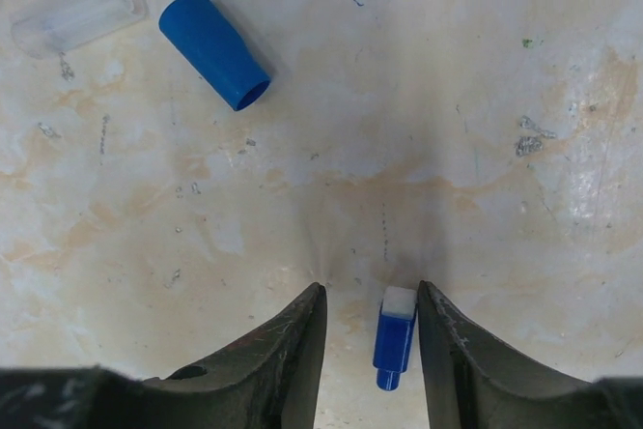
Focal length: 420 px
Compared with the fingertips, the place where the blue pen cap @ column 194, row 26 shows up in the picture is higher.
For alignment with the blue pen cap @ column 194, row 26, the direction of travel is left.
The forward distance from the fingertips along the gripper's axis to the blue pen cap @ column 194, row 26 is 0.039 m.
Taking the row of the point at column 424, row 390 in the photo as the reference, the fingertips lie above it.
